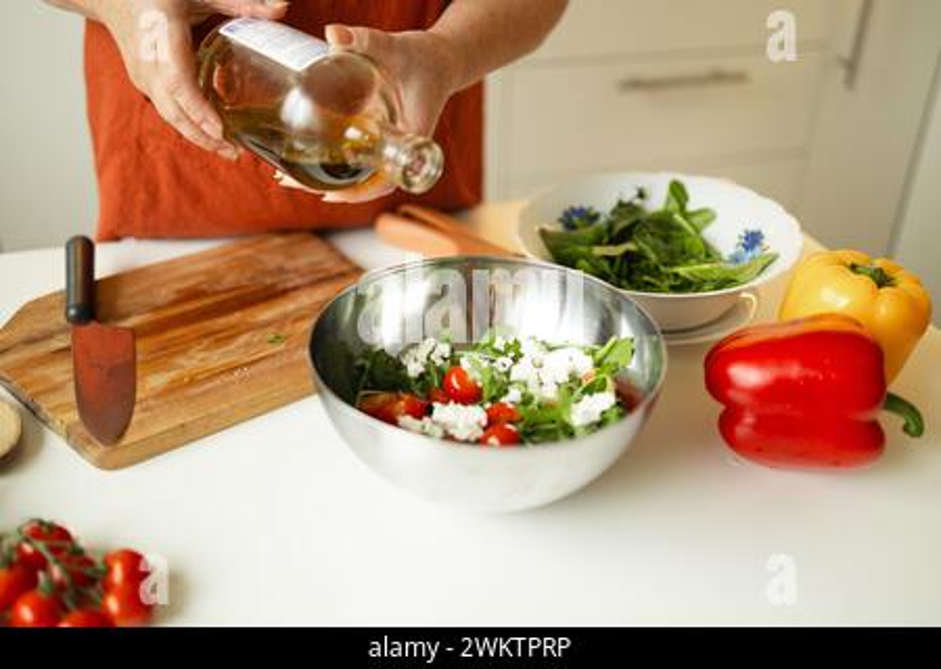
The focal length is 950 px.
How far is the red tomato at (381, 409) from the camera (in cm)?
82.7
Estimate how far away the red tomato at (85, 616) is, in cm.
68.0
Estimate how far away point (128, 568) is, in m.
0.707
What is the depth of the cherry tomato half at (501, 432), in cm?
75.9
